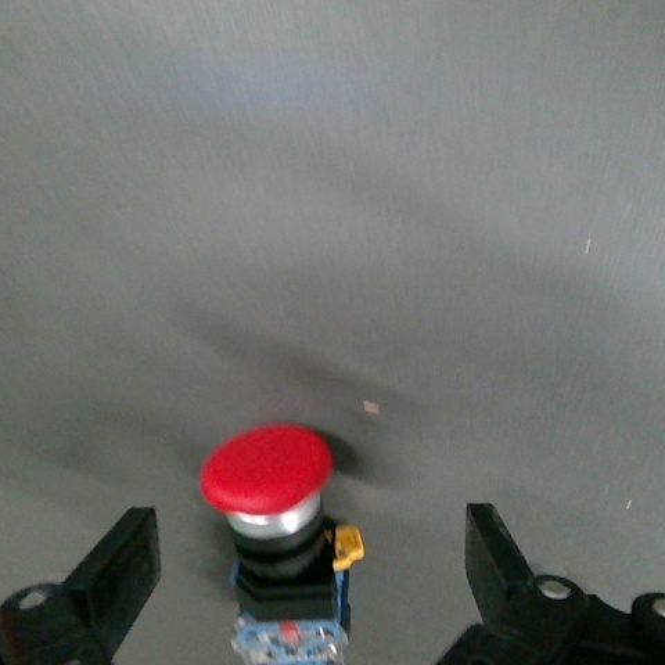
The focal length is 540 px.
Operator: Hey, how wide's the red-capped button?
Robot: About 3.8 centimeters.
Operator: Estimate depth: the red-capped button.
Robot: About 15.9 centimeters.
